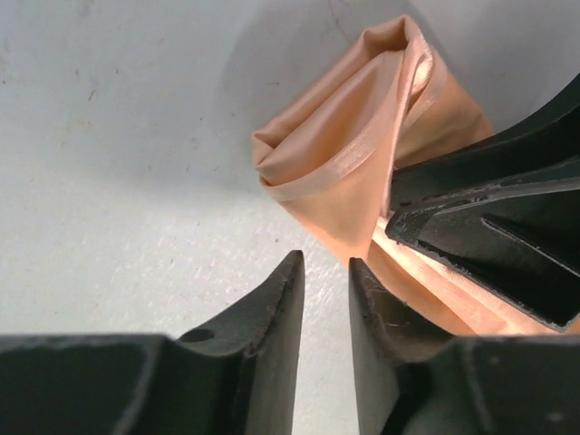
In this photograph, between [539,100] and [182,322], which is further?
[539,100]

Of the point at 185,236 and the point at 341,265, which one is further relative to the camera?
the point at 341,265

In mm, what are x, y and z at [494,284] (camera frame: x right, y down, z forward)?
(81, 26, 146)

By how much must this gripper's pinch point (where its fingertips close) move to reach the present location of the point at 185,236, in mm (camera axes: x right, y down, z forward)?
(-55, -11, 11)

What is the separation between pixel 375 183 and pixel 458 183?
0.036m

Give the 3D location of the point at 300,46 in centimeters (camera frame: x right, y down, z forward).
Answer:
(0.4, -6.3, 14.4)

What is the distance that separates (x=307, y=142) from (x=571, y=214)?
0.332 feet

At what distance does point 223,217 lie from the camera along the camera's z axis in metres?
0.163

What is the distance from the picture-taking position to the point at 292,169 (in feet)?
0.476

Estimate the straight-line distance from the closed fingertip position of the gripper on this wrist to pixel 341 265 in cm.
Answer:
5.3

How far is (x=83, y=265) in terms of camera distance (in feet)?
0.494

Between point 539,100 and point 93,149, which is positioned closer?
point 93,149

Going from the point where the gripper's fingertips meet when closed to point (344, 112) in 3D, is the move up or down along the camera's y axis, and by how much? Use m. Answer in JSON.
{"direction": "up", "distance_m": 0.055}

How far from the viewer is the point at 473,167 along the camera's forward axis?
0.148 m

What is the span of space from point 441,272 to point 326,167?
0.100m

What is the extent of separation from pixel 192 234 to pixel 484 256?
11.6 cm

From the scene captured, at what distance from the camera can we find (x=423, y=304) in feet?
0.678

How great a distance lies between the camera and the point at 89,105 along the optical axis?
0.128m

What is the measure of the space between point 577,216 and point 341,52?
4.29 inches

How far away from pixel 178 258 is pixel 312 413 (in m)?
0.150

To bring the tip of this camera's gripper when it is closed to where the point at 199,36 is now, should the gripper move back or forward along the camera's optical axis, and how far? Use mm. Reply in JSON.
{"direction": "back", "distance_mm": 18}

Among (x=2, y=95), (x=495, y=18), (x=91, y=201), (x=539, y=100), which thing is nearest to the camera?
(x=2, y=95)

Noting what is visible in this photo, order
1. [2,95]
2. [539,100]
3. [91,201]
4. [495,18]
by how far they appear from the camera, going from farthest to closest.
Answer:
[539,100], [495,18], [91,201], [2,95]

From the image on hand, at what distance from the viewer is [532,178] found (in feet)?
0.422

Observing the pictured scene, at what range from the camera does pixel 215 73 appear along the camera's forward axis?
0.450 feet

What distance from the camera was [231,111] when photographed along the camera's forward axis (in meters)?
0.145

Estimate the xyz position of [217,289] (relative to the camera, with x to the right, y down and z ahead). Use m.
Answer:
(-0.032, 0.032, 0.177)
